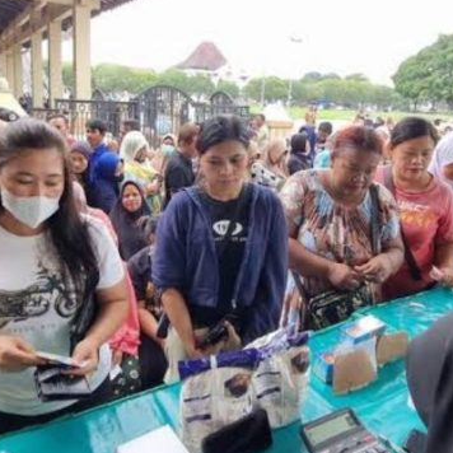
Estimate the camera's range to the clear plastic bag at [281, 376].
Roughly 1.27 meters from the viewpoint.
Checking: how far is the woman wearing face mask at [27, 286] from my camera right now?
About 1.41 meters.
